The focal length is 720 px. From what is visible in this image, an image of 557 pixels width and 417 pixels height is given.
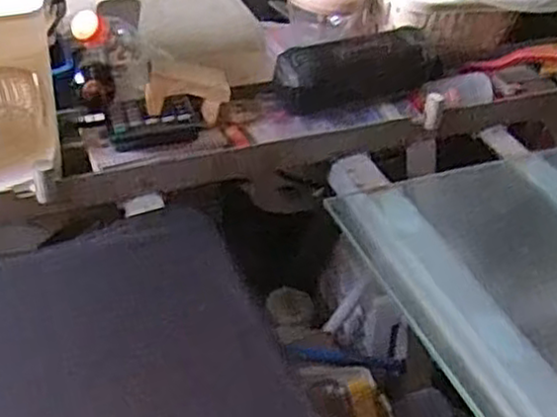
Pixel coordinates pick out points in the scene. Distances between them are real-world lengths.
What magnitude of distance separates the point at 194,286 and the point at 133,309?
70mm

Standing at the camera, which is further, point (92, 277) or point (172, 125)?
point (172, 125)

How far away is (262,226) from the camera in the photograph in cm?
170.0

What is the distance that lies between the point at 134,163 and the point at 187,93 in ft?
0.39

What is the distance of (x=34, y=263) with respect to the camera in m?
0.81

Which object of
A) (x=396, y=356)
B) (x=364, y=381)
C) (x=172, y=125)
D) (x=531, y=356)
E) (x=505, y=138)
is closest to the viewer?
(x=531, y=356)

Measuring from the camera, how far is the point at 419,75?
1.02 meters

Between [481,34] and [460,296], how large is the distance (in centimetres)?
52.4

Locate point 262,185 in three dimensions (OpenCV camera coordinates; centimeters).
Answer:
(-3.6, -5.3, 164.1)

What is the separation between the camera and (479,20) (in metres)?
1.14

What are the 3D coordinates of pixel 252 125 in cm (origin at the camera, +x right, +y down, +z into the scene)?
(-3.6, -11.6, 100.2)

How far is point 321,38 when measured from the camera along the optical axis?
3.763ft

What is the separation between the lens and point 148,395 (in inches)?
27.61

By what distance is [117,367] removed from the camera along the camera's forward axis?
0.72 m

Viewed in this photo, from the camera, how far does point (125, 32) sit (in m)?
0.94

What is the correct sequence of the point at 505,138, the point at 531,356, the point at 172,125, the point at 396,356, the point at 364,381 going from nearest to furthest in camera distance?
1. the point at 531,356
2. the point at 172,125
3. the point at 505,138
4. the point at 364,381
5. the point at 396,356

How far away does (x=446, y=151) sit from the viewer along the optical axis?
108.1cm

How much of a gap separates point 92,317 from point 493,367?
1.403ft

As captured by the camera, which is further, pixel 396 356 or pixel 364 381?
pixel 396 356

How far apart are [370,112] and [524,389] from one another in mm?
457

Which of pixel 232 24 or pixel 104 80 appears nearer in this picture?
pixel 104 80

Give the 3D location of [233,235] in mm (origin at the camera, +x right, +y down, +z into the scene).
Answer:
(-106, 65, 1715)

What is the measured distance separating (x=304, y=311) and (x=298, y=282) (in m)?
0.15
